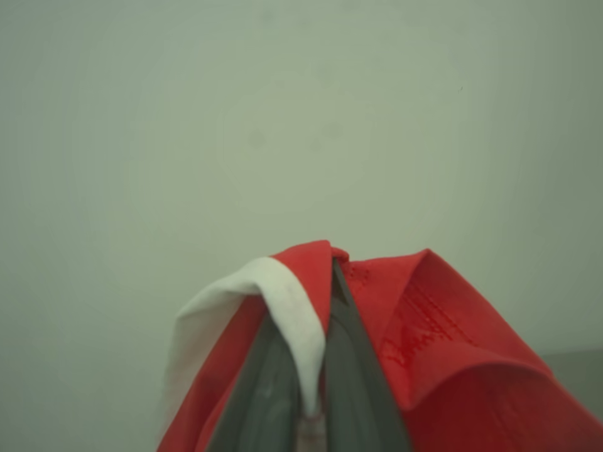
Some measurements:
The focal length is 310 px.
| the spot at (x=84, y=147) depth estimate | 59 cm |
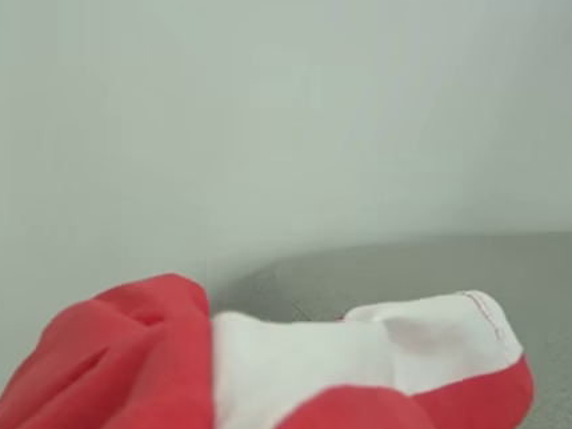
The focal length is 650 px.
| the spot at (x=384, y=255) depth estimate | 77 cm |
